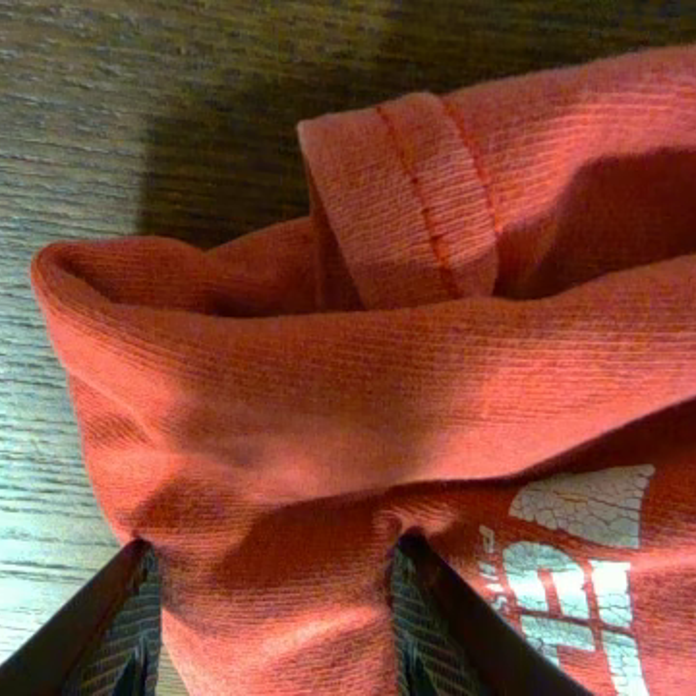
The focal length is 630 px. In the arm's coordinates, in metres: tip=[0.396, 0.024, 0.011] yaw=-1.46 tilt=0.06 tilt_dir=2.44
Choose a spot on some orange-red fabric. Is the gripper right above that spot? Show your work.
Orange-red fabric: at (542, 358)
Going straight down, the gripper lands at: (274, 571)
Error right in the image: about 0.030 m
Error up in the image: about 0.041 m
Image right, in the arm's axes = (cos(yaw), sin(yaw)) = (cos(-1.46), sin(-1.46)) = (0.111, -0.994)
Image up, in the arm's axes = (-sin(yaw), cos(yaw)) = (0.994, 0.111)
Move = error right * image right + error up * image up = 0.030 * (0.111, -0.994) + 0.041 * (0.994, 0.111) = (0.044, -0.025) m
Goal = tip + move = (0.396, 0.024) + (0.044, -0.025) = (0.440, -0.001) m
Distance to move = sqrt(0.044^2 + (-0.025)^2) = 0.051 m
Lined up (within 0.02 m)? 0.051 >= 0.02, so no
